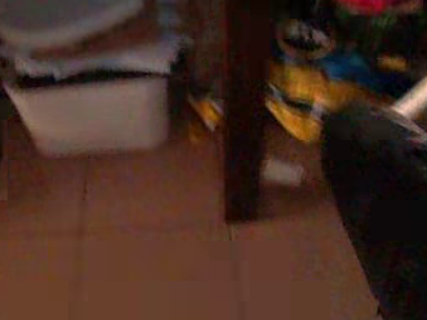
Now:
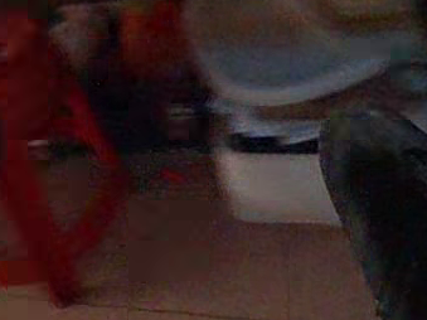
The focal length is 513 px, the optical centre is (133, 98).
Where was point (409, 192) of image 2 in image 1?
on the gripper
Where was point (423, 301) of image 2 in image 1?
on the gripper
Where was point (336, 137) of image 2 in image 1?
on the gripper
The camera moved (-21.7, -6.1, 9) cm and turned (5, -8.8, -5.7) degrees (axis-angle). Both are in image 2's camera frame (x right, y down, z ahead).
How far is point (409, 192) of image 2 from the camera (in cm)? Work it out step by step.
Same point in image 1: it moves with the camera, so can't triangulate
Depth ≈ 7.3 cm
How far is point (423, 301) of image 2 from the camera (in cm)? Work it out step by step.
Same point in image 1: it moves with the camera, so can't triangulate
Depth ≈ 7.1 cm
